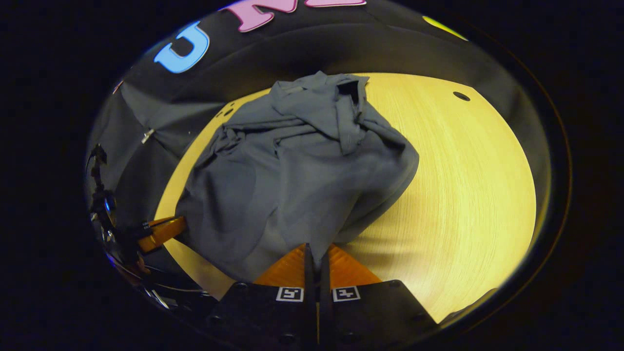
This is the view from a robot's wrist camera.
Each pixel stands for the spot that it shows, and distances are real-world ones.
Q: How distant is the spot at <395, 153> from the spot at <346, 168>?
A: approx. 7 cm
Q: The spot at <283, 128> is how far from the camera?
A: approx. 29 cm
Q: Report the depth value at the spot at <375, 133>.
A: approx. 21 cm
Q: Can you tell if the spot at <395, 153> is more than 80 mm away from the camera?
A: yes
